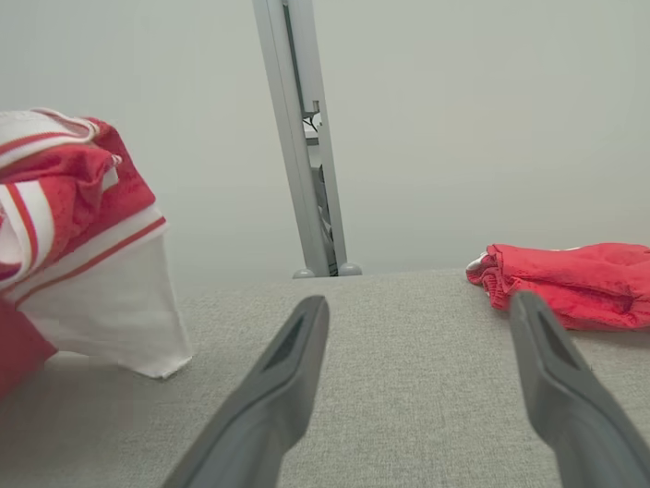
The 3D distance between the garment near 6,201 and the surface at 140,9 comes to 54.6 cm.
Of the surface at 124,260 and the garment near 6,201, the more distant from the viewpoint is the surface at 124,260.
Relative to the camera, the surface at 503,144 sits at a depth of 65.3 cm.
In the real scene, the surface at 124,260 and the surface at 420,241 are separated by 53.9 cm, point to point.
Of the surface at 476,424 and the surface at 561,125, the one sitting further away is the surface at 561,125.
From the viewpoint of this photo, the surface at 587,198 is 66.5 cm away.
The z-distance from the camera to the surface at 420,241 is 73.7 cm.
